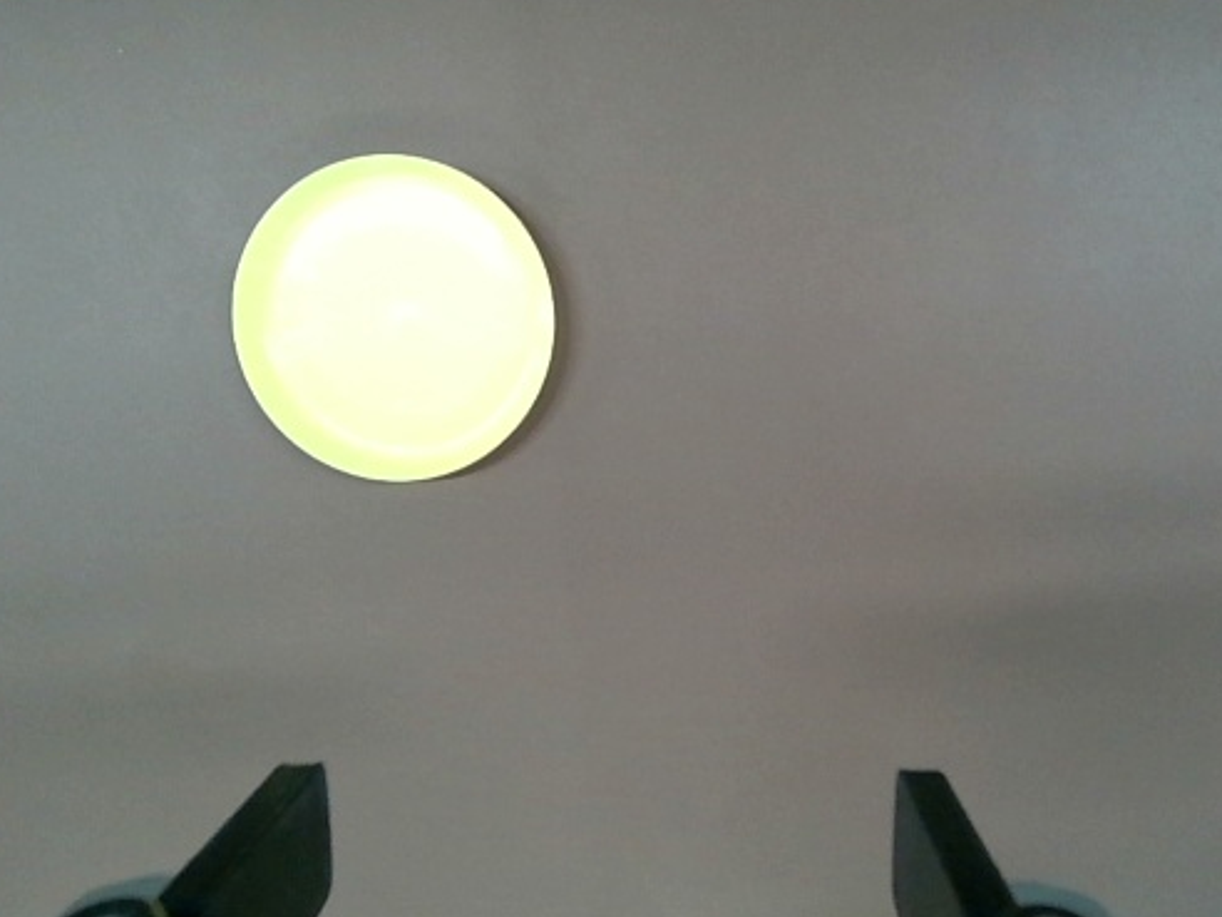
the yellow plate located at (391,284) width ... 18.4 cm
